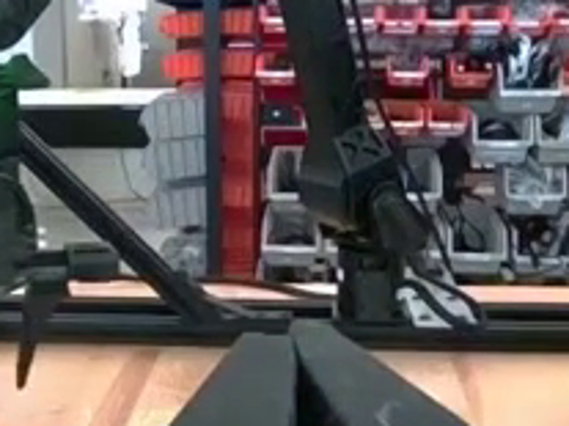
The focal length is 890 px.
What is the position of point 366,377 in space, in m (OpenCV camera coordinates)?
(0.008, 0.016, 0.089)

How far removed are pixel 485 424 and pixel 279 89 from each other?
1.92 m

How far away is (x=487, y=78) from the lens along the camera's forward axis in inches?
88.13

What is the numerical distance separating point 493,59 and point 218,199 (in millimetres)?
877

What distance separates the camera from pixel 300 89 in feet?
2.29

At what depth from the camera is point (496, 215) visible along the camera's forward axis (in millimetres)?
2297

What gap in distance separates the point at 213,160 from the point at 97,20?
2.57 metres

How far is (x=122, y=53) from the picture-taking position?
15.841 feet

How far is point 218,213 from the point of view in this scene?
2.65 meters

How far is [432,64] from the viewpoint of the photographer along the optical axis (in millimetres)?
2271

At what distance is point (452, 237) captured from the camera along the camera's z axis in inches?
92.37

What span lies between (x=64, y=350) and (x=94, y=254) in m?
0.19

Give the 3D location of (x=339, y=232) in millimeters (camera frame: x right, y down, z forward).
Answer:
(43, 16, 739)

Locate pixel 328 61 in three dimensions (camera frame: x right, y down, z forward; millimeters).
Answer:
(31, -115, 679)

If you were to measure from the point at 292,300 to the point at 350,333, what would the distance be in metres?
0.07

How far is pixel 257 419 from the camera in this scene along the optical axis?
7.8 cm

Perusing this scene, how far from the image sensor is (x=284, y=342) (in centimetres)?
10.0
